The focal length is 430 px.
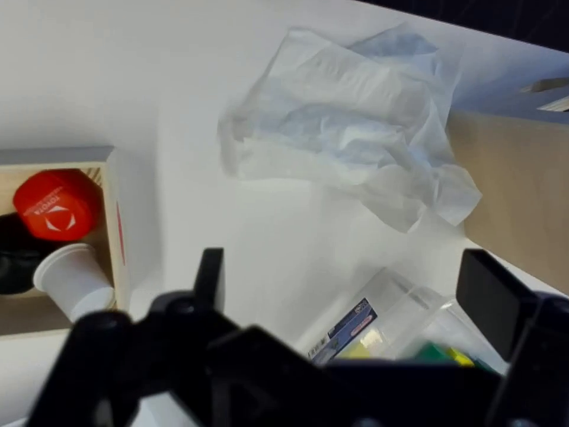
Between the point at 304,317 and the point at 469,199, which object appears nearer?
the point at 469,199

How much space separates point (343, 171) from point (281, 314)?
0.164 meters

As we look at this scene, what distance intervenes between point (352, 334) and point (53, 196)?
0.973 feet

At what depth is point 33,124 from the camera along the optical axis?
0.331 meters

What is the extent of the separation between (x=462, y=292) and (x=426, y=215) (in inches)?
11.75

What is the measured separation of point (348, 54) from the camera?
36.8 centimetres

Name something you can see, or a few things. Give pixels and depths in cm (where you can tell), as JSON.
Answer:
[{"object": "small wooden box", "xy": [6, 161], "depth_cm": 29.8}, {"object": "clear tub", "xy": [398, 303]}, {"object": "paper towel", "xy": [345, 125], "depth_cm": 37.8}]

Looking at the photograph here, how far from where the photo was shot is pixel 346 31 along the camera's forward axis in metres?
0.369

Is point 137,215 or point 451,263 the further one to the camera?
point 451,263

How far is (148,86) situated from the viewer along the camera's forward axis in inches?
13.51

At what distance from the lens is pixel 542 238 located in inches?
13.95

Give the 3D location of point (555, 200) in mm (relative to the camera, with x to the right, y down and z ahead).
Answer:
(195, -10, 327)

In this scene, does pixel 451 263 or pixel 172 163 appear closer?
pixel 172 163

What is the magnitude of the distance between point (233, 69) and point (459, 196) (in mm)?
209

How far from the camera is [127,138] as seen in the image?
35.1 cm

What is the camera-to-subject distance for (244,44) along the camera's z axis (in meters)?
0.352

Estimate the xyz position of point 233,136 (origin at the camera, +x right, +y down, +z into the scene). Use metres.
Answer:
(-0.044, -0.067, 0.373)

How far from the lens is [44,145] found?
0.337m
